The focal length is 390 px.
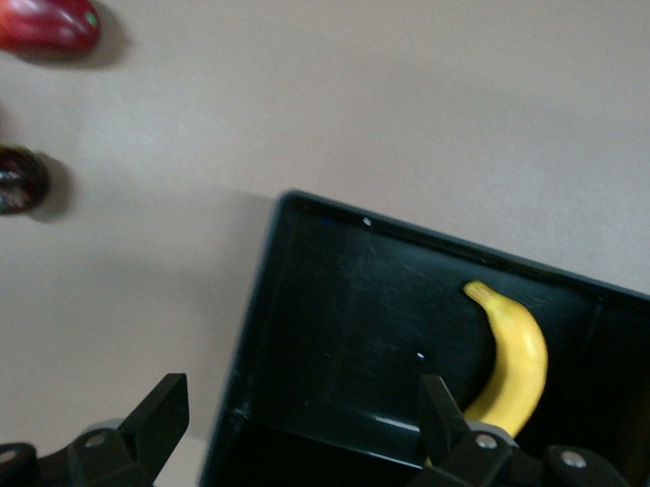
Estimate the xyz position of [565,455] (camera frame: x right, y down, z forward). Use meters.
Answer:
(0.059, 0.052, 0.097)

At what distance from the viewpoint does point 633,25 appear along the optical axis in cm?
34.6

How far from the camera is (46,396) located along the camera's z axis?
393mm

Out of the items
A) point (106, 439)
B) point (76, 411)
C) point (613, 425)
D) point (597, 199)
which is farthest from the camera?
point (76, 411)

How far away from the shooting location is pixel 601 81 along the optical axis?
0.351 metres

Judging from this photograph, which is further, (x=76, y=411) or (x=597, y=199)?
(x=76, y=411)

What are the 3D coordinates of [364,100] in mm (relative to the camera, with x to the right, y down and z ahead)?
(33, -134, 357)

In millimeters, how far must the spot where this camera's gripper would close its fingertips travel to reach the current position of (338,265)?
214

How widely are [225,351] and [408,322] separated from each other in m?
0.180

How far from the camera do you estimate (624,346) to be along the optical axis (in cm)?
34.1

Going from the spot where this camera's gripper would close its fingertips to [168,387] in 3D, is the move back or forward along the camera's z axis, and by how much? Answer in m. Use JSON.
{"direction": "back", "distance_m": 0.029}

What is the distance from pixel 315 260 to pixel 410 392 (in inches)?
6.29

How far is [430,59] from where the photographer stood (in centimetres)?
35.2

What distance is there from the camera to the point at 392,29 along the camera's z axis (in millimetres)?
350

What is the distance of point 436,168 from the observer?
0.362 metres

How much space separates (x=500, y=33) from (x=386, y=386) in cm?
34.2

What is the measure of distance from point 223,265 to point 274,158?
11.2 cm

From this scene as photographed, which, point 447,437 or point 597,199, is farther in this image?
point 597,199

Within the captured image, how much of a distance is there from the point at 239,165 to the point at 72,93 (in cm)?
16.8

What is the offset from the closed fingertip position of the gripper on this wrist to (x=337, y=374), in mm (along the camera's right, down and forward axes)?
(20, 62, 220)

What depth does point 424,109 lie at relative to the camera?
1.170 ft

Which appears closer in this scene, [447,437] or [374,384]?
[447,437]

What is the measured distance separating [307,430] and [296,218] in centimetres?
21.1

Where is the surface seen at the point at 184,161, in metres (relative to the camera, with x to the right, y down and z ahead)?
(-0.134, -0.080, 0.366)

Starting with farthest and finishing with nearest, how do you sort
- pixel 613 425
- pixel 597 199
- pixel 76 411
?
pixel 76 411 → pixel 597 199 → pixel 613 425

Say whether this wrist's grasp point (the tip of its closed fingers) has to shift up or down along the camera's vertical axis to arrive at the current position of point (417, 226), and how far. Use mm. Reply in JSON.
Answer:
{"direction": "up", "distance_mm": 77}

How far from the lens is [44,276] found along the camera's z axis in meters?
0.380
